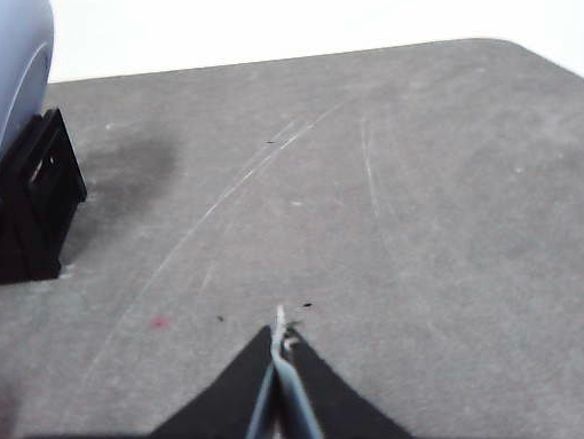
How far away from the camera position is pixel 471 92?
1.953 ft

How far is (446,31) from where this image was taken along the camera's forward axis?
0.771 meters

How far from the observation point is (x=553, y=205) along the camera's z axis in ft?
1.268

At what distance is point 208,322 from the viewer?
0.303 metres

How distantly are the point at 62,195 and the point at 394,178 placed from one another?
267 mm

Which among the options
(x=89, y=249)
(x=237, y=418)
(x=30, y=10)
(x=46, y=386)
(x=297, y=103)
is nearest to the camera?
(x=237, y=418)

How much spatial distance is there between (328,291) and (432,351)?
0.242ft

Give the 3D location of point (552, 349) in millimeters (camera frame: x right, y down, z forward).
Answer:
(136, 68, 273)

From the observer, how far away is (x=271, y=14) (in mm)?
725

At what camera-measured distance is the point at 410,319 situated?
0.296 m

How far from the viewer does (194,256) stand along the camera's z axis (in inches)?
14.22

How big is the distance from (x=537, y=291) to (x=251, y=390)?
0.871 ft

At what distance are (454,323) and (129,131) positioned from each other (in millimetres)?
410

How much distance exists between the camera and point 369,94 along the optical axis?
0.613 meters

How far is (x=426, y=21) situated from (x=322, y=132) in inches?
13.49

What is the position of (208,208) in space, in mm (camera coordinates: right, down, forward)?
(-67, -9, 416)

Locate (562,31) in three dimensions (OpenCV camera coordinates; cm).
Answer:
(39.5, -27.4, 77.7)

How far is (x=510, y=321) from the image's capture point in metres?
0.290

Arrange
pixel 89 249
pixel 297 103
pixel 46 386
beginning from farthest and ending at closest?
pixel 297 103 > pixel 89 249 > pixel 46 386

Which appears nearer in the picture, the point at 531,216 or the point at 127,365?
the point at 127,365

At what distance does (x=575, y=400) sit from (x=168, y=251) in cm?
26.1

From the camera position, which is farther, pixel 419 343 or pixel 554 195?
pixel 554 195

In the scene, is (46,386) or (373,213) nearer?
(46,386)
